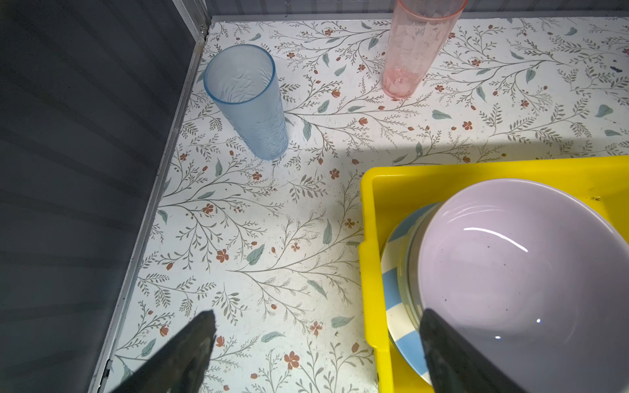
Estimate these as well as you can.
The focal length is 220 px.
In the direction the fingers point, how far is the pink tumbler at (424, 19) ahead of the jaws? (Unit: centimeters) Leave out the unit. 26.1
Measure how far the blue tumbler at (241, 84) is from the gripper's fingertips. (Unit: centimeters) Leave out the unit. 30.7
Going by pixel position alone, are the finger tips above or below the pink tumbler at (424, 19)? below
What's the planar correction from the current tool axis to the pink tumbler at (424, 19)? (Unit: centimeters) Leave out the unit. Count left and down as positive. -13.5, -14.6
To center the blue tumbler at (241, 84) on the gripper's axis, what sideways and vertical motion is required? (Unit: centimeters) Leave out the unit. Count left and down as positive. 9.8, -8.1
